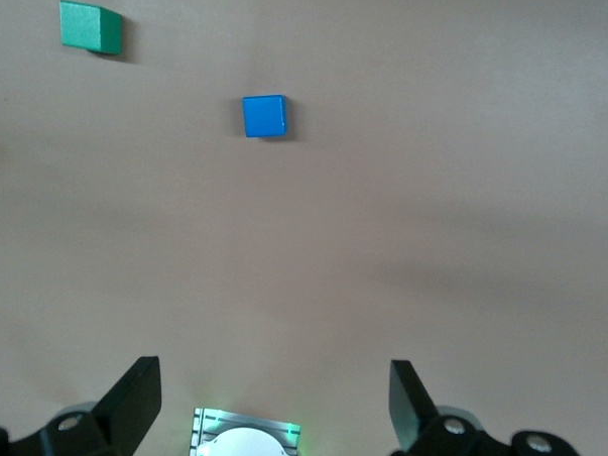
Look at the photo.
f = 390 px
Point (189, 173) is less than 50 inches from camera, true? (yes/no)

Yes.

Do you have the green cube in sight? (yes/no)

Yes.

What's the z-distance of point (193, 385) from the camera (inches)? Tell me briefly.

The depth is 27.2 inches.

